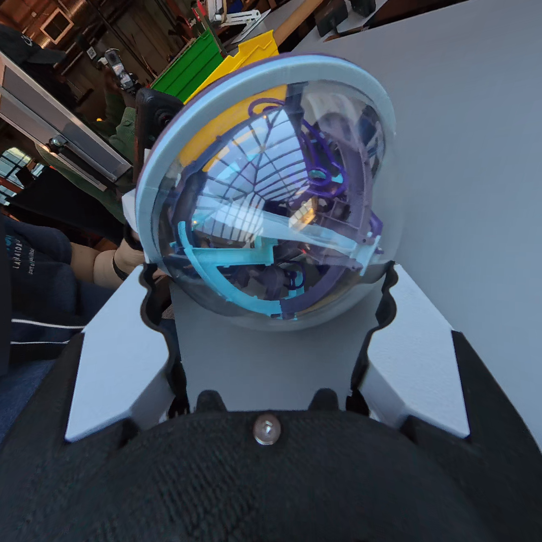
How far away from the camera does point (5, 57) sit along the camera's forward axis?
488mm

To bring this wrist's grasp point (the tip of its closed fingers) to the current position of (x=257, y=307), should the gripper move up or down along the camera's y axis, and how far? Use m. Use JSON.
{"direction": "down", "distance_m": 0.033}

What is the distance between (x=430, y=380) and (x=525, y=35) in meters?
0.372

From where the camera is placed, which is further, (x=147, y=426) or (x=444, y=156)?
(x=444, y=156)

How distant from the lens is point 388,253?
0.127m

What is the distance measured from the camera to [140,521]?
0.038 m

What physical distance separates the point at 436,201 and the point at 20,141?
6.533m

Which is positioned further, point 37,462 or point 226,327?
point 226,327

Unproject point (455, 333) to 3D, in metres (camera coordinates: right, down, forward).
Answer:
(0.063, 0.021, 0.078)

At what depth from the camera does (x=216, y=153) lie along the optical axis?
3.86 inches

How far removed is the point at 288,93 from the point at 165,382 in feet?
0.375

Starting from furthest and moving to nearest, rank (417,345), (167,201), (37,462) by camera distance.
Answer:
(167,201), (417,345), (37,462)

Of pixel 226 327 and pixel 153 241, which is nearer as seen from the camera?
pixel 153 241

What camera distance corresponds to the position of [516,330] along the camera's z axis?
0.414 ft

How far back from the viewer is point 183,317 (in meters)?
0.302

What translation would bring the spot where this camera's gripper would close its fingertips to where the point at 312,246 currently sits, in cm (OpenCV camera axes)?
(2.2, 0.1, -4.3)

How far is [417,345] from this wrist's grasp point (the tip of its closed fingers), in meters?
0.100

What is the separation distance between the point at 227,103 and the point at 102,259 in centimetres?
41.6

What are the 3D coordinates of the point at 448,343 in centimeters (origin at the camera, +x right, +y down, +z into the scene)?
(5.8, 2.4, 7.4)

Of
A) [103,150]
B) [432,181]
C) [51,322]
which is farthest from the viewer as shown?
[103,150]

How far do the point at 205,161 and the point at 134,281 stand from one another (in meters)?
0.063

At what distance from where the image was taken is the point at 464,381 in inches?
2.49

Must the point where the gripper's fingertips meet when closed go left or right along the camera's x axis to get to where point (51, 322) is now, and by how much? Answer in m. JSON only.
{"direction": "left", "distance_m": 0.235}

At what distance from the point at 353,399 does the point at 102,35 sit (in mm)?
7680

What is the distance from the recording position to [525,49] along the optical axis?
21.6cm

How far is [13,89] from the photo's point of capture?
54.9 centimetres

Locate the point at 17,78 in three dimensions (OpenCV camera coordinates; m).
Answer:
(-0.582, -0.442, 0.523)
